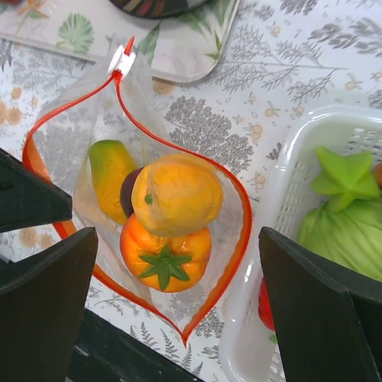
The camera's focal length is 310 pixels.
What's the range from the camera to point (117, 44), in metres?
Its depth is about 0.439 m.
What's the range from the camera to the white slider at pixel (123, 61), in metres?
Its depth is about 0.158 m.
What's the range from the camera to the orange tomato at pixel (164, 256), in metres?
Its depth is about 0.243 m.
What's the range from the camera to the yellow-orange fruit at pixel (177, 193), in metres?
Its depth is about 0.195 m.
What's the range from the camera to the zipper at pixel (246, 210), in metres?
Its depth is about 0.228 m.
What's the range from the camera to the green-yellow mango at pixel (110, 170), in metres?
Its depth is about 0.358 m.
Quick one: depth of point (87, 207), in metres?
Close to 0.435 m.
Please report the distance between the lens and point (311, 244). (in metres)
0.276 m or so.
